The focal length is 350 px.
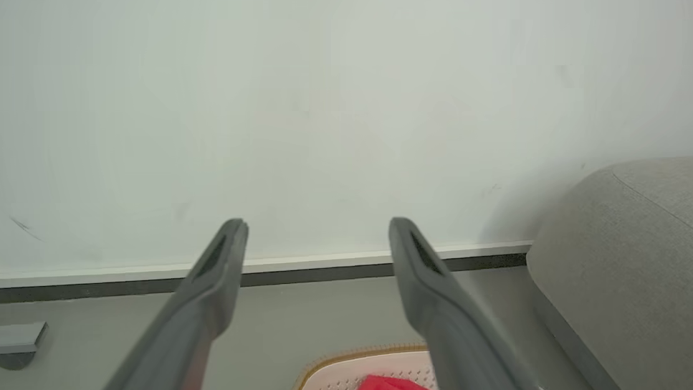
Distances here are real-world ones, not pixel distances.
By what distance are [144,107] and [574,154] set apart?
0.763 meters

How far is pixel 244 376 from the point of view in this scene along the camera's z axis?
1.815 feet

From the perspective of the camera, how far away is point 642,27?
0.590 metres

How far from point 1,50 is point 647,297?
894mm

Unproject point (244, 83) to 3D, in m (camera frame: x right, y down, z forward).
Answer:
(-0.148, -0.163, 0.499)

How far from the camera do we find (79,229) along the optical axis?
560 mm

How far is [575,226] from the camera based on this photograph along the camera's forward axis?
1.891 feet

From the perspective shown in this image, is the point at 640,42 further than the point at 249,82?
Yes

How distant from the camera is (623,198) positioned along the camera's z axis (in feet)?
1.713

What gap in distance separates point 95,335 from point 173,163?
351 millimetres

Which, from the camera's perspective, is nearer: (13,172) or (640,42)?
(13,172)

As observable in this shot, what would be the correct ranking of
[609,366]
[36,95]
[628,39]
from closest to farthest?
[36,95]
[609,366]
[628,39]

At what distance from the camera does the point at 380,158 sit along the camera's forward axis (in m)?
0.619

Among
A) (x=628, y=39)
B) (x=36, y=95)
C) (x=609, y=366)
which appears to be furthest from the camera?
(x=628, y=39)

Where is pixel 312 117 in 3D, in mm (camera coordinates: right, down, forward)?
(-53, -123, 551)

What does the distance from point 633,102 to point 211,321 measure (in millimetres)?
828

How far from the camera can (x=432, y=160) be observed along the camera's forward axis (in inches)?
25.33

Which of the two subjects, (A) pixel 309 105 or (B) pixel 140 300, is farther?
(B) pixel 140 300

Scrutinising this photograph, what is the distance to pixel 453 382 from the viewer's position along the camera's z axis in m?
0.069

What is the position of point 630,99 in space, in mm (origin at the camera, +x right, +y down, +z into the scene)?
(506, -171, 663)

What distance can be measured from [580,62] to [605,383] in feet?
1.644

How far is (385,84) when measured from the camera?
1.800 feet

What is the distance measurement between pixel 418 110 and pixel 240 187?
1.060 ft
